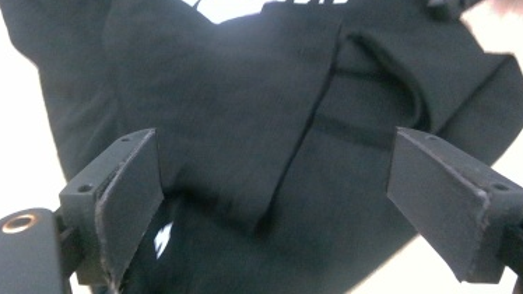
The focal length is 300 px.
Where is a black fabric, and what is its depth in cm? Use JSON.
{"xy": [276, 93], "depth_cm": 16.6}
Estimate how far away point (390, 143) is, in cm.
15.5
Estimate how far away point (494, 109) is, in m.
0.174
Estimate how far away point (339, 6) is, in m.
0.233
